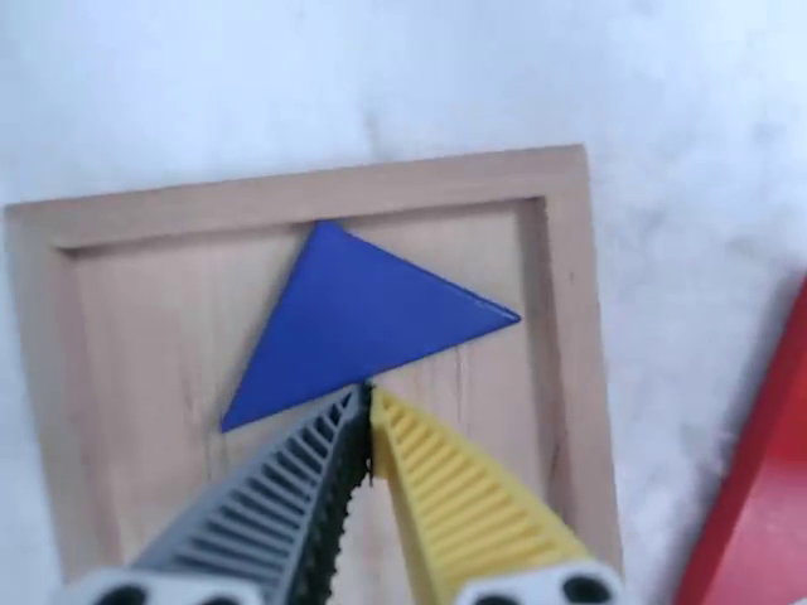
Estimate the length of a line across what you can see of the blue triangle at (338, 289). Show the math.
Real size: about 3.5 cm
Opposite edges: (314, 225), (371, 377)
Size in pixels = sqrt((371 - 314)^2 + (377 - 225)^2) = 162 px
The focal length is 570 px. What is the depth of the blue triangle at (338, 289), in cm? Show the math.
Distance from the camera = focal length * real size / size in pixels = 570 * 3.5 / 162 = 12.3 cm
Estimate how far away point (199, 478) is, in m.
0.130
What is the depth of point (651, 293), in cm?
13.1
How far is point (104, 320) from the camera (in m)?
0.127
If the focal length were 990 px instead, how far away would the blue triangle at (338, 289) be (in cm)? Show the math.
Distance from the camera = focal length * real size / size in pixels = 990 * 3.5 / 162 = 21.4 cm
